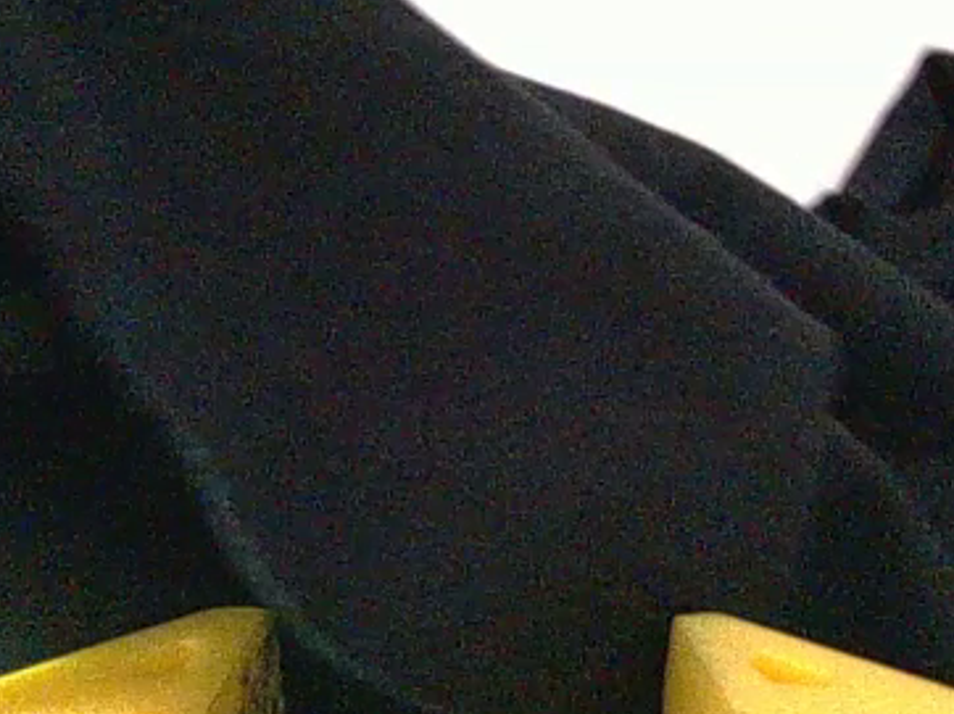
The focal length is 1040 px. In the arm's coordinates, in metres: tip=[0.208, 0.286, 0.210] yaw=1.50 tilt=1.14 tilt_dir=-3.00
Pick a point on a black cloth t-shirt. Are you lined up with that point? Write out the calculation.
Black cloth t-shirt: pixel (415, 264)
Spot straight below the gripper: (473, 660)
Offset right in the image ≈ 0.006 m, after correcting for the viewing angle (in raw pixels, the point is left of the landing spot)
Offset up in the image ≈ 0.026 m
Image right, in the arm's axes = (cos(yaw), sin(yaw)) = (cos(1.50), sin(1.50)) = (0.071, 0.997)
Image up, in the arm's axes = (-sin(yaw), cos(yaw)) = (-0.997, 0.071)
Move = offset right · image right + offset up · image up = 0.006 · (0.071, 0.997) + 0.026 · (-0.997, 0.071) = (-0.025, 0.008) m
New position = tip + move = (0.208, 0.286) + (-0.025, 0.008) = (0.183, 0.294) m
Length of the move = √((-0.025)² + 0.008²) = 0.026 m
Lined up (within 0.02 m)? 0.026 ≥ 0.02, so no
